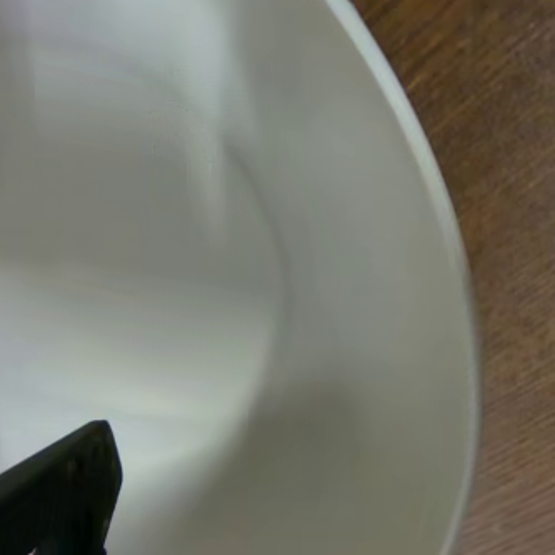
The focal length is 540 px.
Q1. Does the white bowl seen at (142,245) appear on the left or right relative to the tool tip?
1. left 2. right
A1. 1.

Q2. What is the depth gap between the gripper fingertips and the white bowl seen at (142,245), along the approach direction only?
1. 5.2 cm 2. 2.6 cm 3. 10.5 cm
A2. 1.

